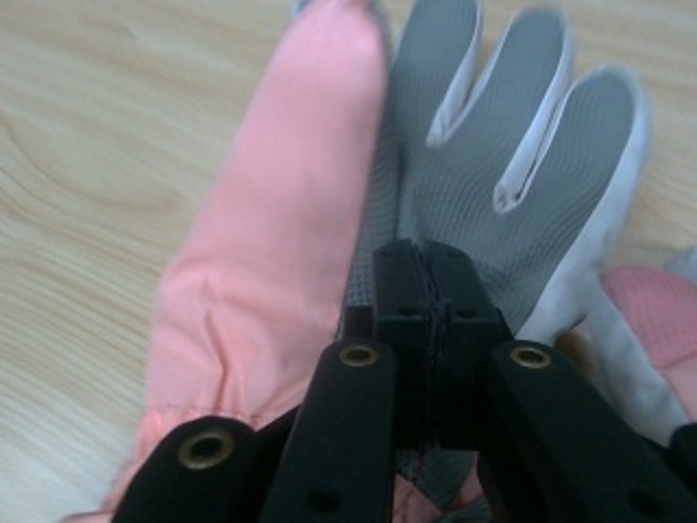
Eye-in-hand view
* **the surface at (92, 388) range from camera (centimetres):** 14.2
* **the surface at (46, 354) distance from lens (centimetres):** 14.9
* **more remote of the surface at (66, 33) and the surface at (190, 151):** surface at (66, 33)
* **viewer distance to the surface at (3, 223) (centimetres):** 17.3
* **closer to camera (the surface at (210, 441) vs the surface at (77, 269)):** surface at (210, 441)
